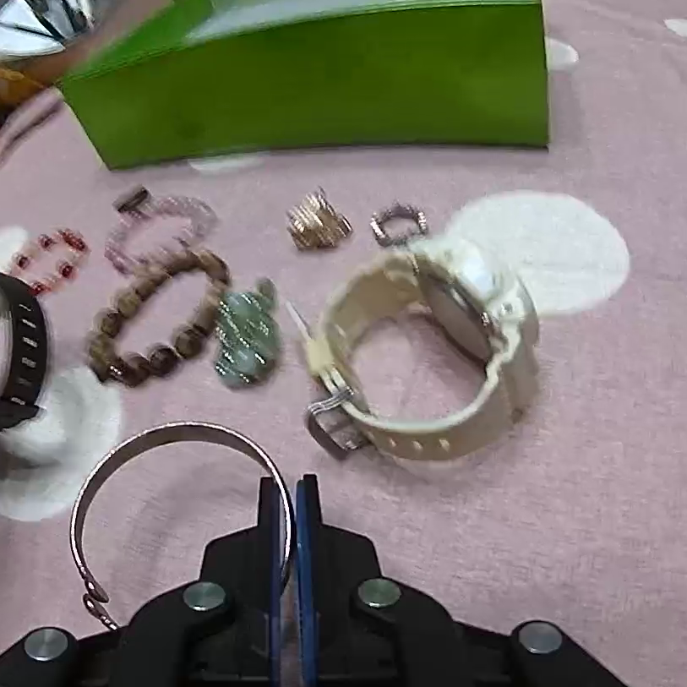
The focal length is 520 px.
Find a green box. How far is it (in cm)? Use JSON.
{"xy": [417, 41], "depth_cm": 18.9}
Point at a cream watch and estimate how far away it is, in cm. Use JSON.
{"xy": [473, 297], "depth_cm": 12.5}
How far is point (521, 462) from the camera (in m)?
0.131
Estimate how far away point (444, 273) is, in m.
0.128
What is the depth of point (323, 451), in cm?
15.3
